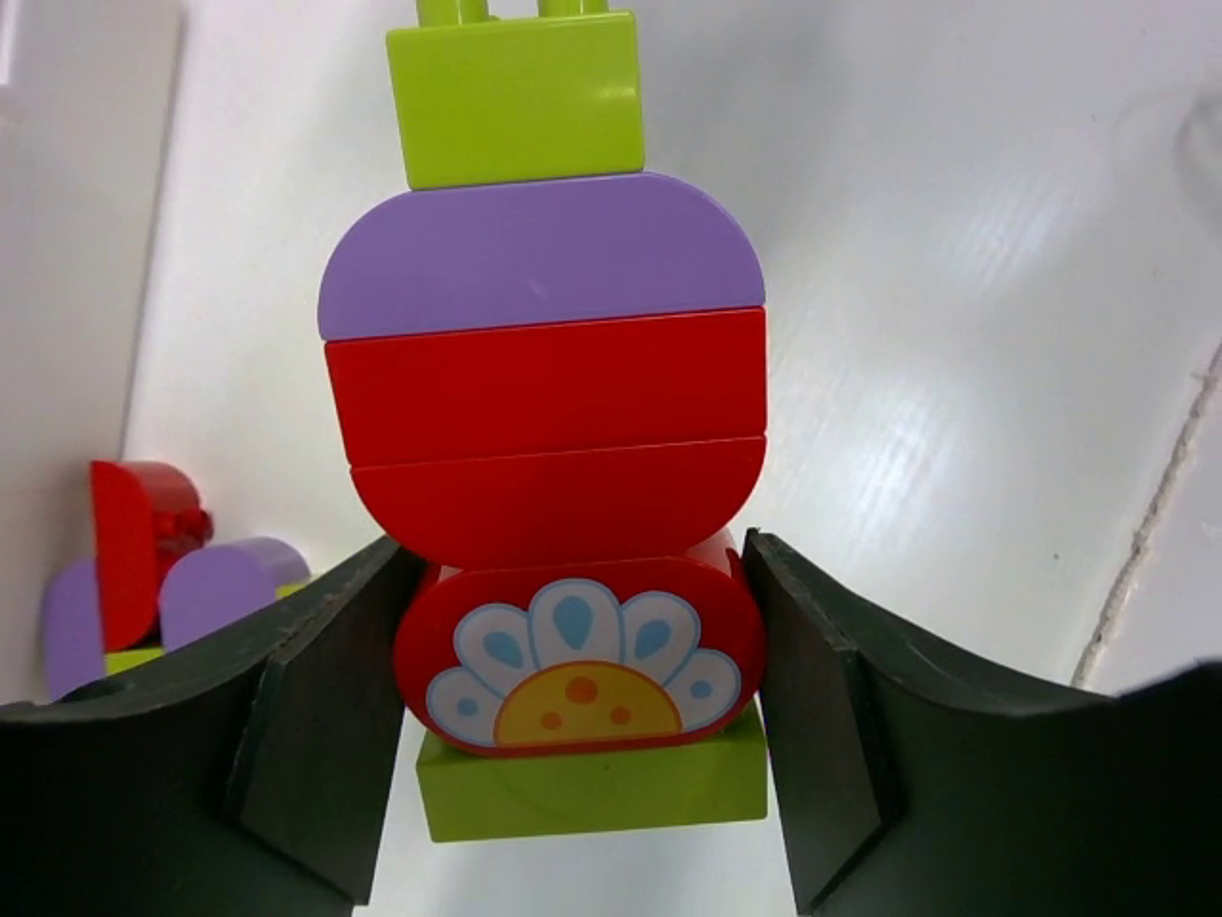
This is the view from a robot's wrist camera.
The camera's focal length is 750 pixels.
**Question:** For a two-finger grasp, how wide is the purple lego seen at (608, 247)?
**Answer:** roughly 1.9cm

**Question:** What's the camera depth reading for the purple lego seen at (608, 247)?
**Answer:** roughly 10.4cm

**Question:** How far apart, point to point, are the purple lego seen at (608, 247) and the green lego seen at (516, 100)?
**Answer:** roughly 2.3cm

